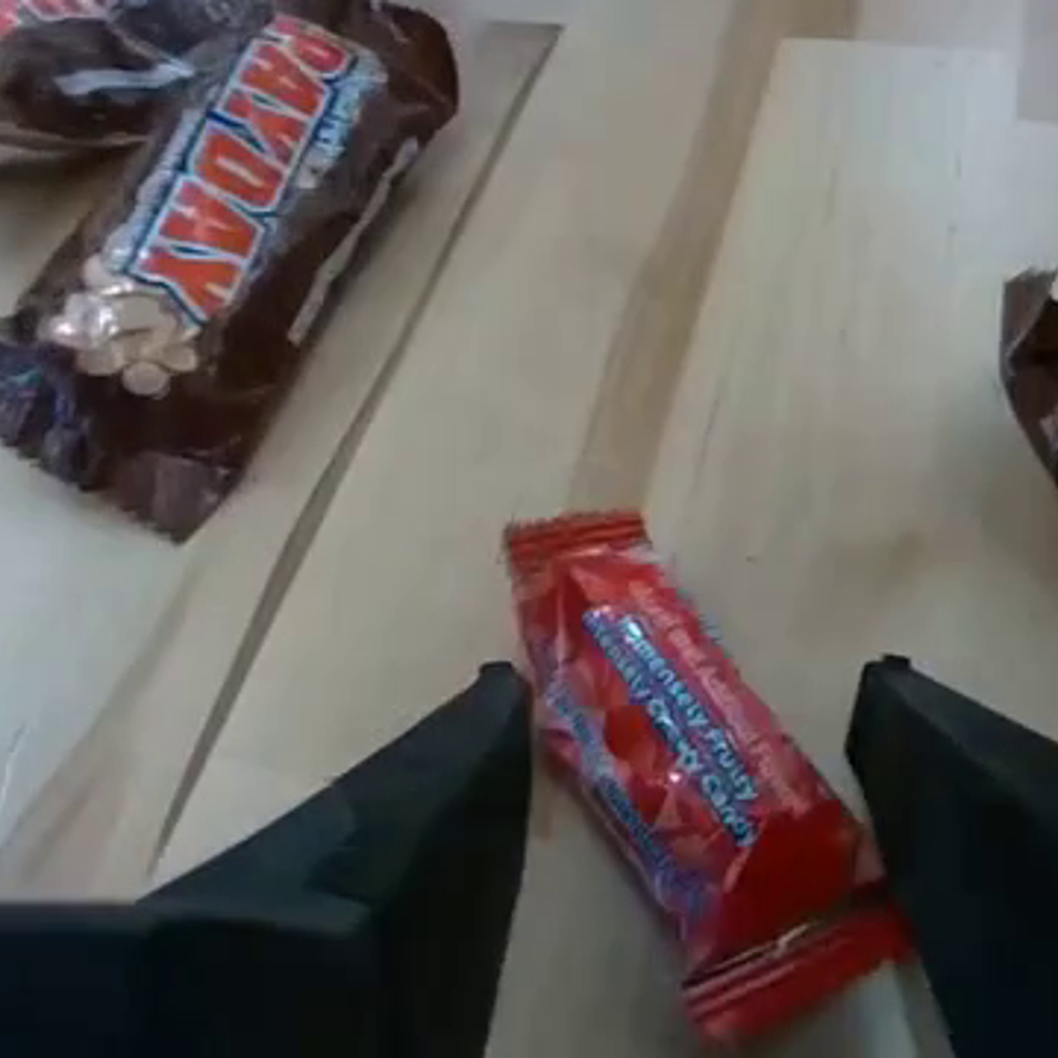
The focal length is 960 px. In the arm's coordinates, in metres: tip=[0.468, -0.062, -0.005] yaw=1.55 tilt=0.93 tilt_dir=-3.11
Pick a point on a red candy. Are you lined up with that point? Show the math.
Red candy: pixel (680, 771)
Spot straight below the gripper: (702, 704)
Gap right in the image: about -0.003 m
Gap up in the image: about -0.011 m
Image right, in the arm's axes = (cos(yaw), sin(yaw)) = (cos(1.55), sin(1.55)) = (0.021, 1.000)
Image up, in the arm's axes = (-sin(yaw), cos(yaw)) = (-1.000, 0.021)
Move = gap right * image right + gap up * image up = -0.003 * (0.021, 1.000) + (-0.011) * (-1.000, 0.021) = (0.011, -0.003) m
Target = tip + move = (0.468, -0.062) + (0.011, -0.003) = (0.479, -0.065) m
Length of the move = sqrt(0.011^2 + (-0.003)^2) = 0.011 m
Lined up (within 0.02 m)? 0.011 < 0.02, so yes
